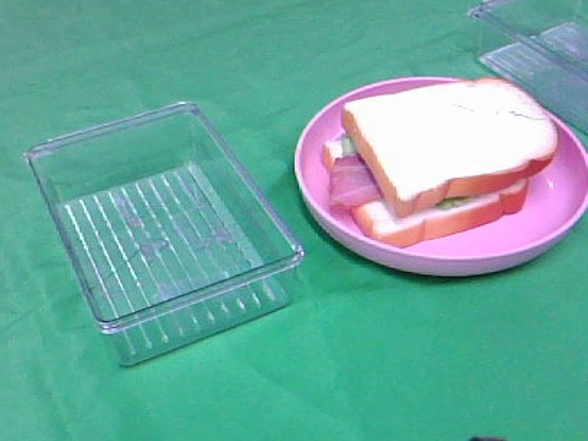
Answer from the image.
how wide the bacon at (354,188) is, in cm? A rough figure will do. Around 3 centimeters, I'd say.
